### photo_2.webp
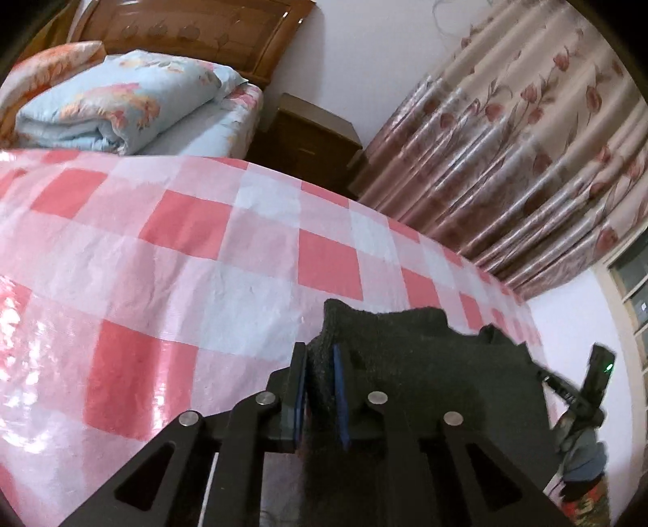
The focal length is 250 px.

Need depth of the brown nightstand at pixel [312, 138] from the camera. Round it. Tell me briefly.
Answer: Depth: 41 inches.
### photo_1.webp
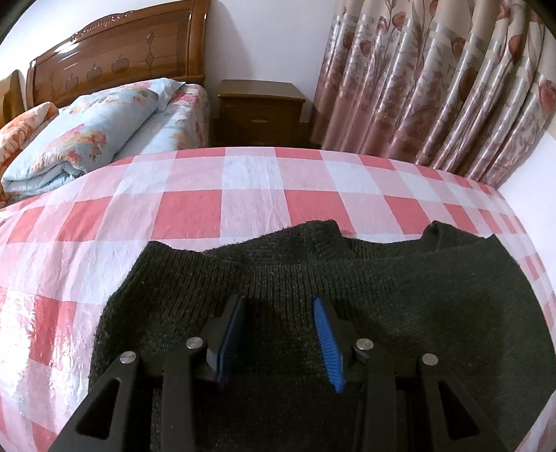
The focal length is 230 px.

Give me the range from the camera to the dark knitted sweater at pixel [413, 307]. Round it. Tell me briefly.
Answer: Estimated at 5 inches.
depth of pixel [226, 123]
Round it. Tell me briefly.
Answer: It's about 44 inches away.
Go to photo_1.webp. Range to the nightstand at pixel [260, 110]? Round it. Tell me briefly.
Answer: Depth: 43 inches.
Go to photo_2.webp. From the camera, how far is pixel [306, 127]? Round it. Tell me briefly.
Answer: About 39 inches.
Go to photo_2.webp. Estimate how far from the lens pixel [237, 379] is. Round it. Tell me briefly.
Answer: About 5 inches.
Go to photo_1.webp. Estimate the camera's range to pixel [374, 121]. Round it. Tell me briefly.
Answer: I'd estimate 30 inches.
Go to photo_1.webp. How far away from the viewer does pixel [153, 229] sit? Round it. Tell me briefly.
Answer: The depth is 6 inches.
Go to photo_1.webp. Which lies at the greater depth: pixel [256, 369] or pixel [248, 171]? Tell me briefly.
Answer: It would be pixel [248, 171].
